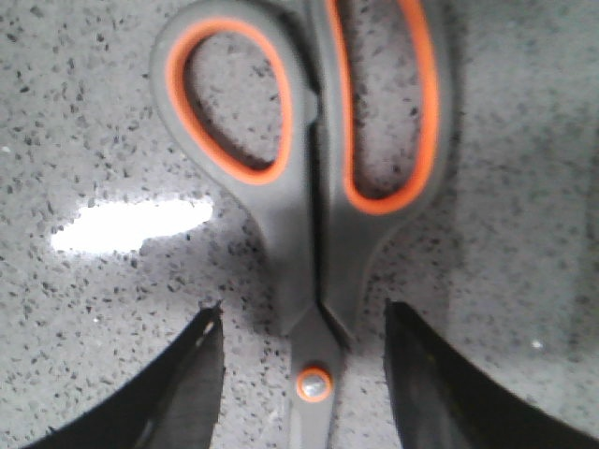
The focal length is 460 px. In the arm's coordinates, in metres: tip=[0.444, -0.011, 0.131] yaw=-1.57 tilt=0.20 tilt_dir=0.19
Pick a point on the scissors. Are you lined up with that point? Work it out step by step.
Scissors: at (323, 229)
Spot straight below the gripper: (307, 317)
Gap right in the picture ≈ 0.005 m
Gap up in the picture ≈ 0.026 m
Picture right, in the arm's axes = (cos(yaw), sin(yaw)) = (cos(-1.57), sin(-1.57)) = (0.001, -1.000)
Picture up, in the arm's axes = (-sin(yaw), cos(yaw)) = (1.000, 0.001)
Move = gap right * picture right + gap up * picture up = 0.005 * (0.001, -1.000) + 0.026 * (1.000, 0.001) = (0.026, -0.005) m
Goal = tip + move = (0.444, -0.011) + (0.026, -0.005) = (0.470, -0.016) m
Distance to move = sqrt(0.026^2 + (-0.005)^2) = 0.026 m
Lined up (within 0.02 m)? 0.026 >= 0.02, so no
